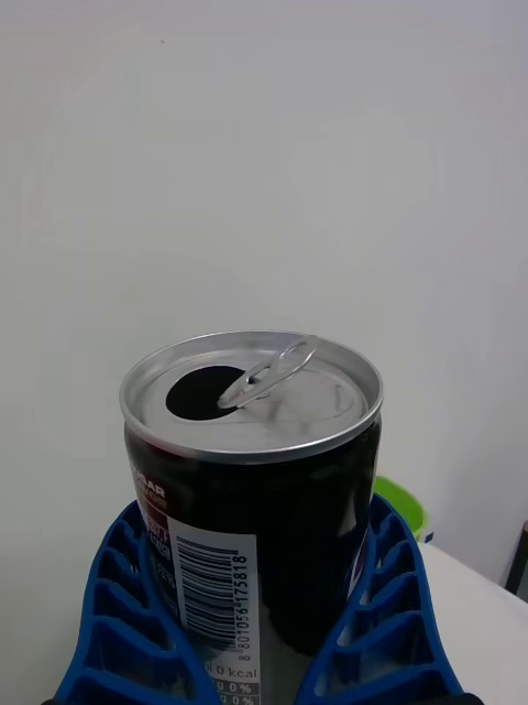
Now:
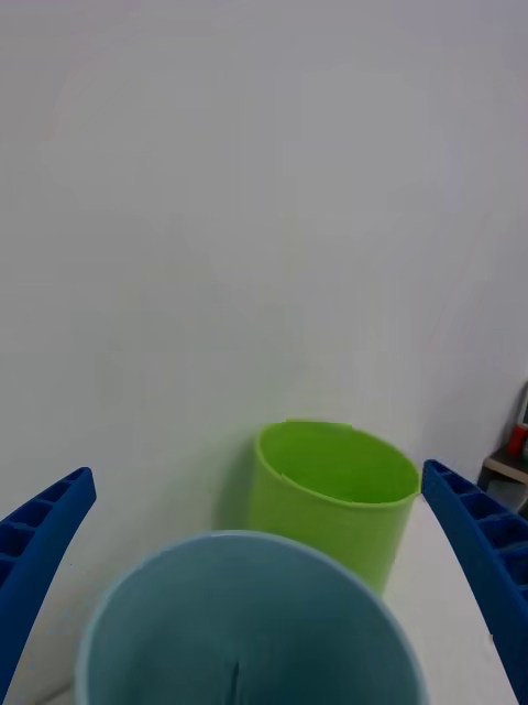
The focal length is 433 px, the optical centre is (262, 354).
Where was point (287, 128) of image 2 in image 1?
[298, 196]
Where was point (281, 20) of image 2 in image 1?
[291, 110]
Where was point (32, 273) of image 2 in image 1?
[70, 316]
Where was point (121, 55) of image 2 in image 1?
[154, 144]
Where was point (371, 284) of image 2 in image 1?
[382, 334]
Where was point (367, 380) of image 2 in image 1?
[381, 426]
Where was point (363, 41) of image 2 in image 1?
[368, 123]
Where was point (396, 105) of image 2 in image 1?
[402, 174]
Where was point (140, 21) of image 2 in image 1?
[171, 118]
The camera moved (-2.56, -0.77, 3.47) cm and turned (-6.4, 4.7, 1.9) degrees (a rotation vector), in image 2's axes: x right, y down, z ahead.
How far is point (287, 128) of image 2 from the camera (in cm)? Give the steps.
Same point in image 1: (298, 196)
Lens distortion: small
With the camera's turn undone = (298, 196) rotated by (6.4, -4.7, -1.9) degrees = (257, 139)
Shift in x = 257 - 287 = -30 px
Pixels from centre = 257 - 262 = -5 px
Depth = (focal length * move right - pixels from centre * move ahead) / shift = (433 * (-2.56) - (-5) * 3.47) / (-30) = (-1108.48 - (-17.35)) / (-30) = -1091.13 / (-30) = 36.4 cm
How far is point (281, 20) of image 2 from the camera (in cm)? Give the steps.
Same point in image 1: (291, 110)
Lens distortion: small
With the camera's turn undone = (291, 110) rotated by (6.4, -4.7, -1.9) degrees = (247, 42)
Shift in x = 247 - 281 = -34 px
Pixels from centre = 247 - 262 = -15 px
Depth = (focal length * move right - pixels from centre * move ahead) / shift = (433 * (-2.56) - (-15) * 3.47) / (-34) = (-1108.48 - (-52.05)) / (-34) = -1056.43 / (-34) = 31.1 cm
